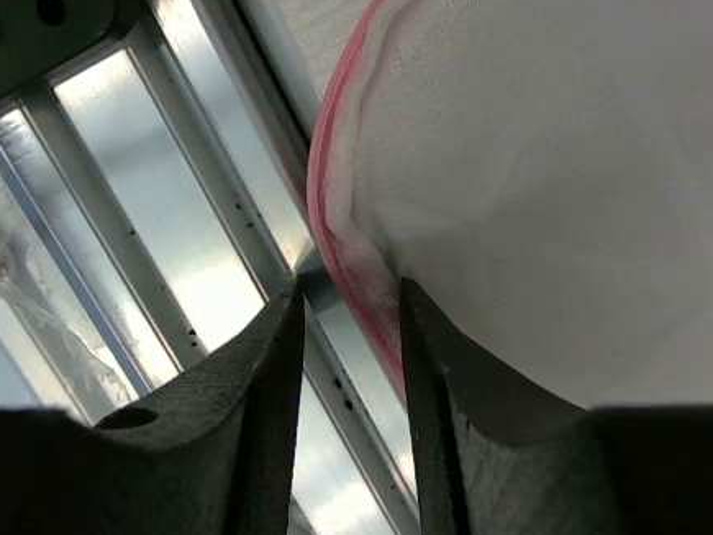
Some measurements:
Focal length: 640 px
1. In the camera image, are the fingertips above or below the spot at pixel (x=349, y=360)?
Above.
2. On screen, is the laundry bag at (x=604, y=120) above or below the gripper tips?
Above.
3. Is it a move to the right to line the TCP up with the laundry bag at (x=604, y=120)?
Yes.
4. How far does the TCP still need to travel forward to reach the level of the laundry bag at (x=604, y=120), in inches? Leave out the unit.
0.6
